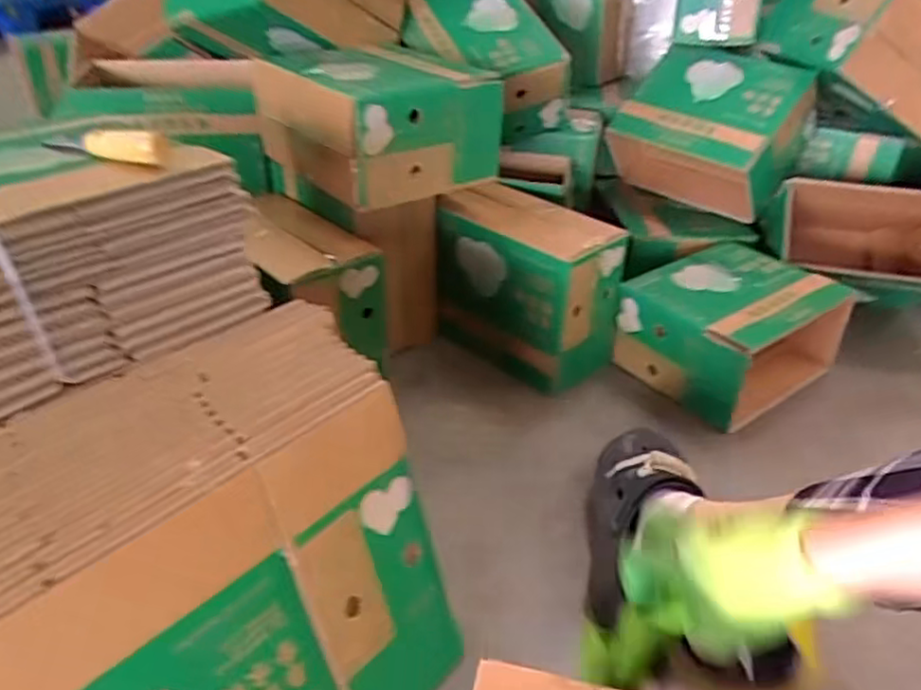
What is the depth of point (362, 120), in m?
0.853
